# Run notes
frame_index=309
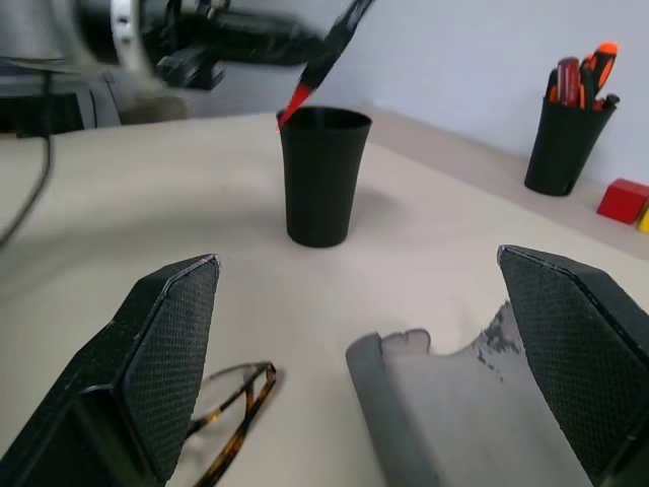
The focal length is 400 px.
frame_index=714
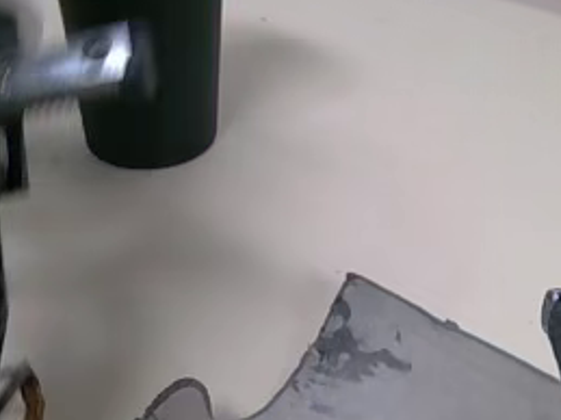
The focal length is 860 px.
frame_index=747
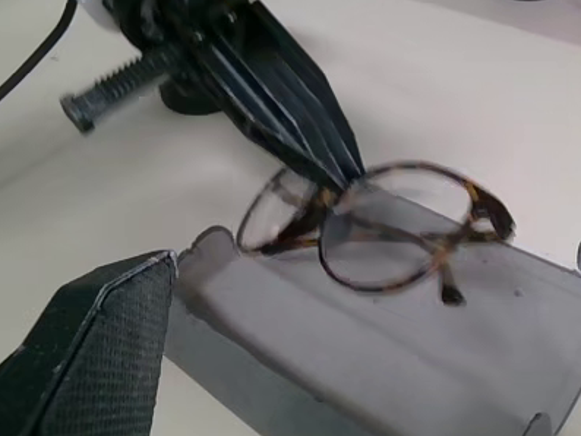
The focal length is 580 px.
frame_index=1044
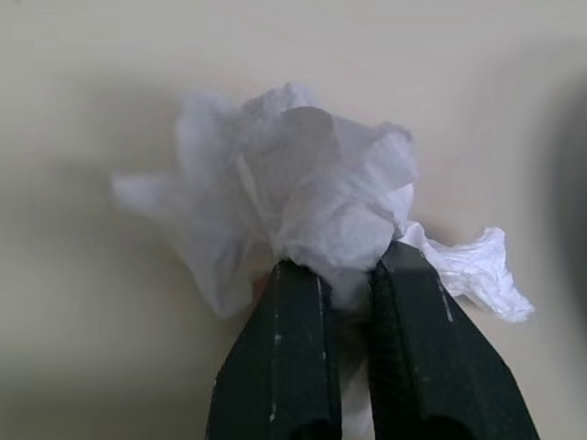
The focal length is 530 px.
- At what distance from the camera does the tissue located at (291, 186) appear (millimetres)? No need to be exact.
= 87
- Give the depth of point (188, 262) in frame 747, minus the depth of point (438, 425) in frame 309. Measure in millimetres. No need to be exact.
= 38
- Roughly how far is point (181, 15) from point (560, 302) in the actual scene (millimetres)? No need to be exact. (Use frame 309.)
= 256
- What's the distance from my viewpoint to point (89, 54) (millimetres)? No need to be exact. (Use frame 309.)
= 241
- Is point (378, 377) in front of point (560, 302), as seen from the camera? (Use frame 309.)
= no
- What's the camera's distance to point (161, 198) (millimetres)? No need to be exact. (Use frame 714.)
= 353
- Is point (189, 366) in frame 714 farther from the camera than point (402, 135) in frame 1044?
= yes
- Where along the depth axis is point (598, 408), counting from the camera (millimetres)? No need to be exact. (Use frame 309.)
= 65
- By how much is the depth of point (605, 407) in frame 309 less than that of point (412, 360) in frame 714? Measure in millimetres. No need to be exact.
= 204
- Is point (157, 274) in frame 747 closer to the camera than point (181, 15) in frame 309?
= yes
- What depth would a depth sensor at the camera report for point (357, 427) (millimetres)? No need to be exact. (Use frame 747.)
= 189
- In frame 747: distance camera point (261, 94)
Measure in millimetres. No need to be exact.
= 185
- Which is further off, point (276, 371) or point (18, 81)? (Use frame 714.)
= point (276, 371)
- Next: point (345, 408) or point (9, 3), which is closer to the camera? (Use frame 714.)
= point (9, 3)
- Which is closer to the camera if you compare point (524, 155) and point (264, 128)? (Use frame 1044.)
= point (264, 128)
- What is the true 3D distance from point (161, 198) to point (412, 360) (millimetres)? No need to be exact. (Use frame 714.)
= 134
